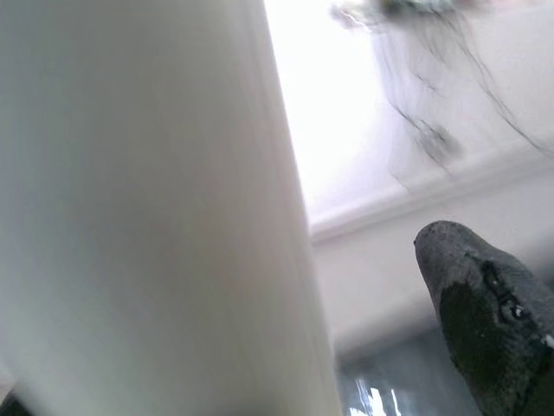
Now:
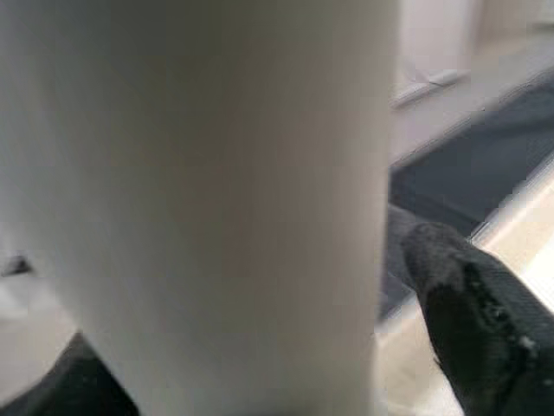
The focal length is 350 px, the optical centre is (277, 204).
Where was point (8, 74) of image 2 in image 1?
out of view
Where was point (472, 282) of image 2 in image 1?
on the gripper
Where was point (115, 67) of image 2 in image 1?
out of view
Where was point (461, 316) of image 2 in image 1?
on the gripper
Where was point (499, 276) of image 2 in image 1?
on the gripper
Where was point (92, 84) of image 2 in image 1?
out of view
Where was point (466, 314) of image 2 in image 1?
on the gripper
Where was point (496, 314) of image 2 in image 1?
on the gripper
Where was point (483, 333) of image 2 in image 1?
on the gripper
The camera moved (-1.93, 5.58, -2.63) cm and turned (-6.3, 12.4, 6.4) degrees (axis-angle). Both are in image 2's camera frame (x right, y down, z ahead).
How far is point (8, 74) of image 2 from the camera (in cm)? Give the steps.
Match in image 1: out of view, so can't triangulate
Estimated depth: about 3.6 cm
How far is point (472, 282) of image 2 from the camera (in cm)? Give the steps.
Match in image 1: it moves with the camera, so can't triangulate
Estimated depth: about 6.5 cm
